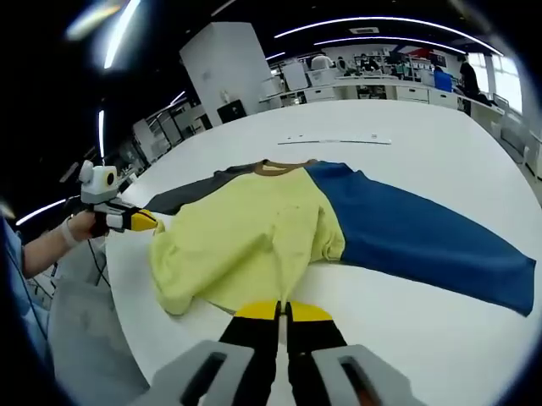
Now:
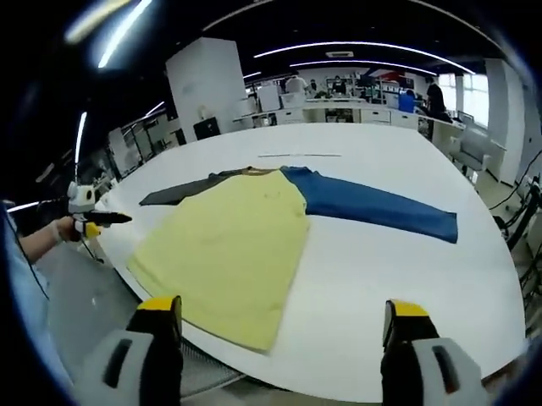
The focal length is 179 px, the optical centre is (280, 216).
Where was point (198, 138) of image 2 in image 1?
[223, 122]
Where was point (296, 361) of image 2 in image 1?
out of view
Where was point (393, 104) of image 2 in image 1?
[429, 81]
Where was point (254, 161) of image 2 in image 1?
[274, 152]
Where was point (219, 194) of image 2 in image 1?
[219, 206]
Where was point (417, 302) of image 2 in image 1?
out of view
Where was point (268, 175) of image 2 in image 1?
[287, 175]
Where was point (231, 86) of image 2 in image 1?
[253, 68]
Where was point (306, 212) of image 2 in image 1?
[341, 253]
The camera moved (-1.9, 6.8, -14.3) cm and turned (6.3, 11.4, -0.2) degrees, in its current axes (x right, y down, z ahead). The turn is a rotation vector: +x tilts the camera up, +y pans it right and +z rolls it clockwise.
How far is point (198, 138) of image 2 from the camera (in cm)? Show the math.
Match in image 1: (223, 122)
Lens distortion: too large to triangulate
Depth by eye ≈ 254.3 cm
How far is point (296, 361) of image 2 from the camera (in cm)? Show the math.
Match in image 1: out of view, so can't triangulate
Depth by eye ≈ 13.7 cm
